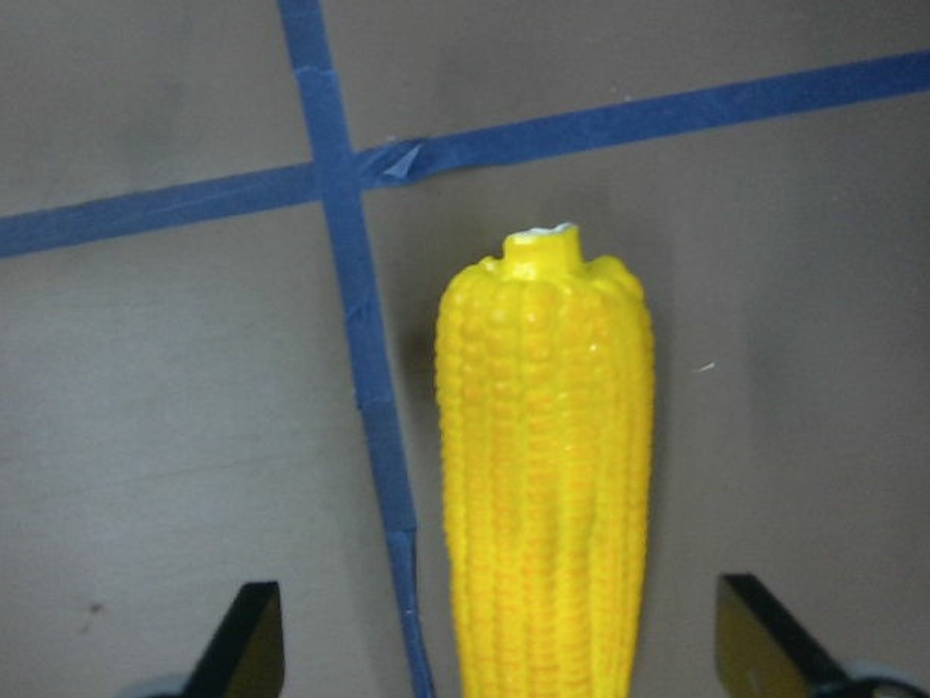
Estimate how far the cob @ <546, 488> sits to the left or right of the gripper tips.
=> 0.011 meters to the right
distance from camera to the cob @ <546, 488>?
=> around 0.157 meters
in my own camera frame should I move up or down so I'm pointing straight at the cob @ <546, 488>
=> up
